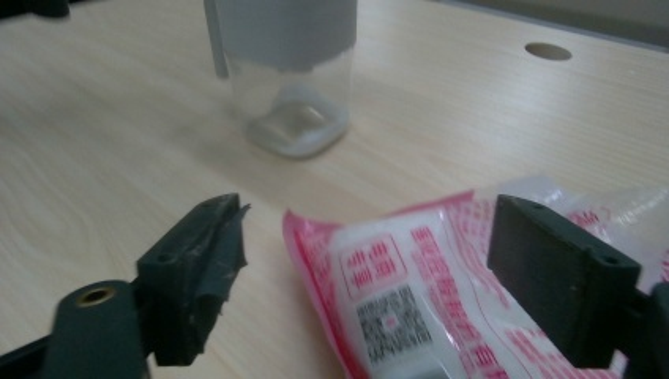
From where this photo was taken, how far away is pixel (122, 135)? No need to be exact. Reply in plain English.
Roughly 26 centimetres.
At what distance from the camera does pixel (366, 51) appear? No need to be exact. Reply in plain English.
Pixel (366, 51) sits about 38 centimetres away.
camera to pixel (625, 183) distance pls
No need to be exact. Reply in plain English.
Roughly 23 centimetres.
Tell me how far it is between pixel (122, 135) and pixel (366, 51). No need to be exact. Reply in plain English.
~26 centimetres
